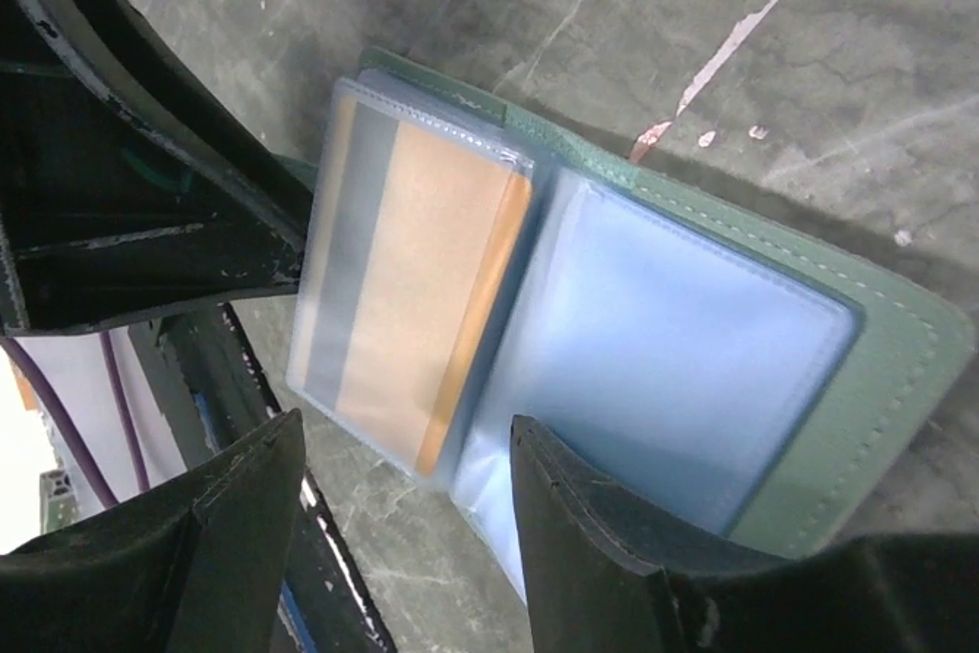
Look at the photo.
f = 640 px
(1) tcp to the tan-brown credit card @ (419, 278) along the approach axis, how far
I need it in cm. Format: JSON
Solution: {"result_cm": 2.8}
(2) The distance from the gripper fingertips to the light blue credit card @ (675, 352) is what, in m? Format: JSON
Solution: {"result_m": 0.064}
